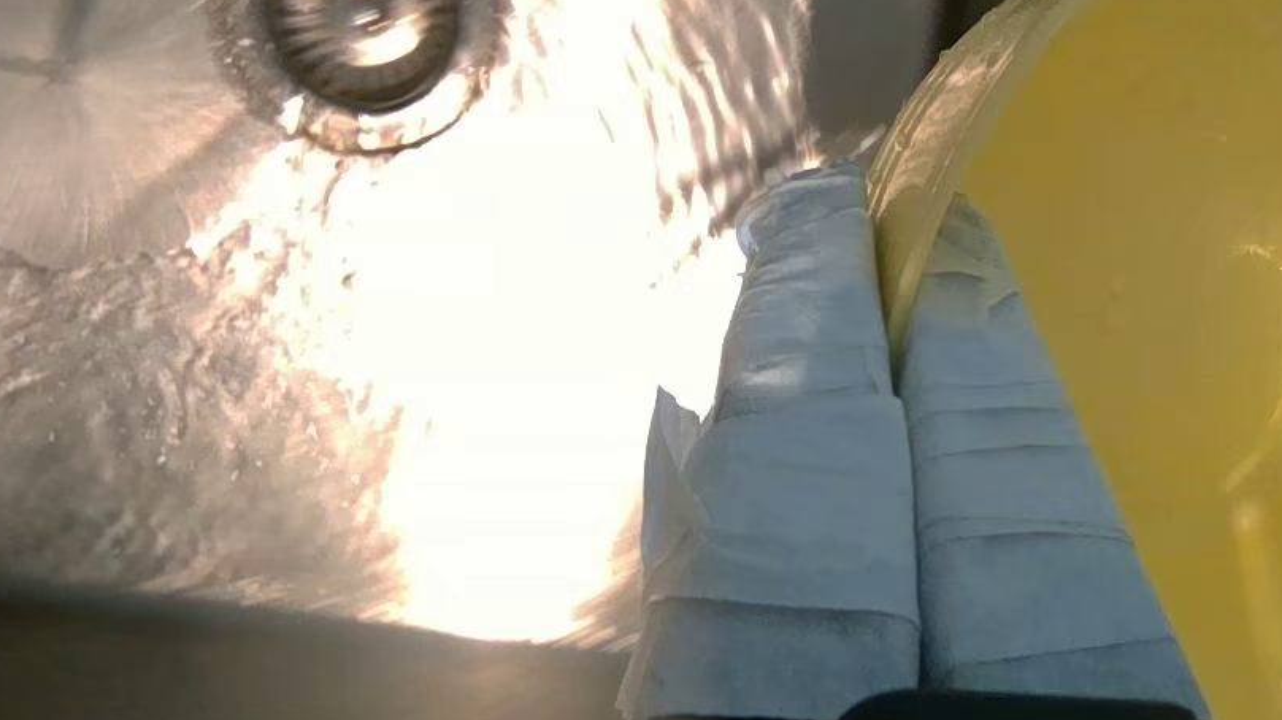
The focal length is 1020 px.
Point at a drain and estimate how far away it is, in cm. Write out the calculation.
Location: (357, 16)
Endpoints: (214, 5), (497, 5)
Size in the image = 497 − 214 = 283 px
Real size ≈ 12.0 cm
Distance from the camera = focal length × real size ÷ size in the image = 1020 × 12.0 ÷ 283 = 43.3 cm
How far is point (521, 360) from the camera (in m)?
0.456
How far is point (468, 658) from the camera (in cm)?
45.4
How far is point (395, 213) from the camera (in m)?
0.448
